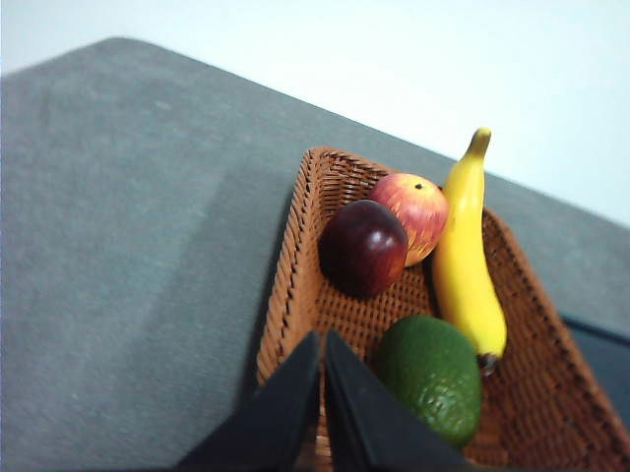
which way would the apple have to go, left or right, to be in the middle of the frame horizontally? -> Left
How far should the wicker basket near (296,296) move left/right, up/down and forward/back, in the camera's frame, to reach where the dark red fruit near (363,249) is? Roughly is fine. -> Right: 2 inches; up: 1 inch; forward: 3 inches
Given the banana, is the dark red fruit near (363,249) left or right of it in the image? -> Left
Keeping the wicker basket near (296,296) where it is, which way must the avocado be moved to reach it, right or left? -> Left
Suppose the gripper extends 5 inches forward. Do the fingertips end up beyond the point level with the banana? (yes/no) -> No
